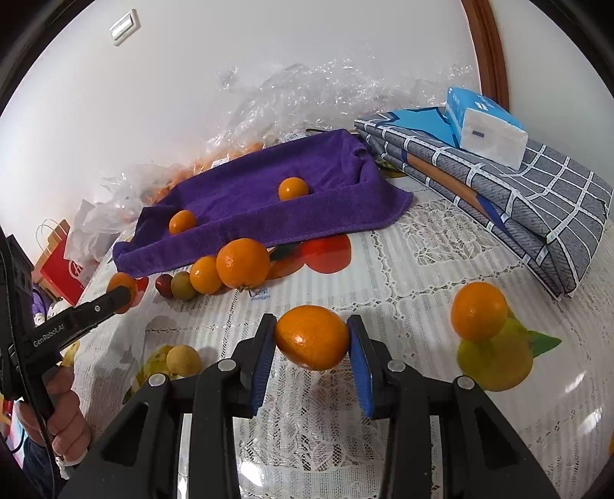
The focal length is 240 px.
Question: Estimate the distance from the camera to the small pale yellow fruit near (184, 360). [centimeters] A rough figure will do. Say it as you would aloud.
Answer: Fourteen centimetres

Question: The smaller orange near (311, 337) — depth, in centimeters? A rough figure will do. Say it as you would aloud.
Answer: Ten centimetres

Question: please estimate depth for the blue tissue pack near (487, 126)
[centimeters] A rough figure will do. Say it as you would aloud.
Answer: Seventeen centimetres

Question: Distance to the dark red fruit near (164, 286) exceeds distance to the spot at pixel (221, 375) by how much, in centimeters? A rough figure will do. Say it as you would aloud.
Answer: Fourteen centimetres

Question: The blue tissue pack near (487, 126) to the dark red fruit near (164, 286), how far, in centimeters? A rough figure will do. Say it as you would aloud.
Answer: Thirty-eight centimetres

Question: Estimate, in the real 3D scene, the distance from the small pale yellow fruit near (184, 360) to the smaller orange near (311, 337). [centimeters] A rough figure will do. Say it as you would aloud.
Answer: Ten centimetres

